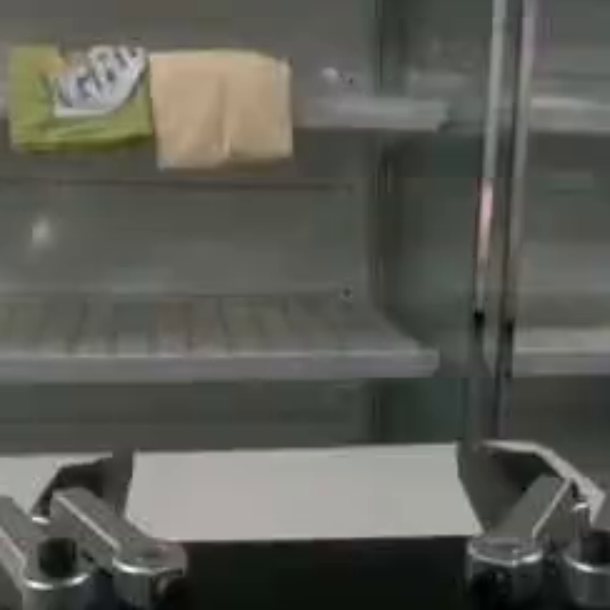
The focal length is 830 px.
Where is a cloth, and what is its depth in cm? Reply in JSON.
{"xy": [218, 91], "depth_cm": 113.5}
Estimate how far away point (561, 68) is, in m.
1.60
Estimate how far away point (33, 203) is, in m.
1.49
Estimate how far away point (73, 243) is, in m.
1.51
